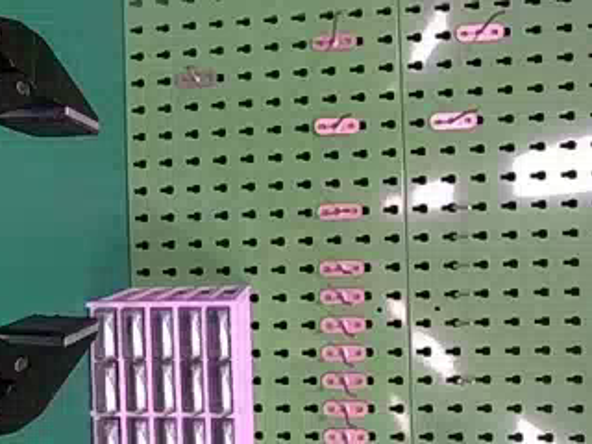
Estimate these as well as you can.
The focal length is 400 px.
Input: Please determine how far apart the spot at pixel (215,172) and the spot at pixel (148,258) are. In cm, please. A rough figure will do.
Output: About 20 cm apart.
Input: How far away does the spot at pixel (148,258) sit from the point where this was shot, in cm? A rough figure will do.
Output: I'd estimate 71 cm.
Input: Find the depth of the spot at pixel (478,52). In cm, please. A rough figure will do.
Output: Its depth is about 71 cm.
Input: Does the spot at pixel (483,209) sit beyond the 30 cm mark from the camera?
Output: yes
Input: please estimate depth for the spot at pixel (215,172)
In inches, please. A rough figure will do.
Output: About 28 in from the camera.
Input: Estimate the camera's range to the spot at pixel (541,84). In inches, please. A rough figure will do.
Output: That's 28 in.
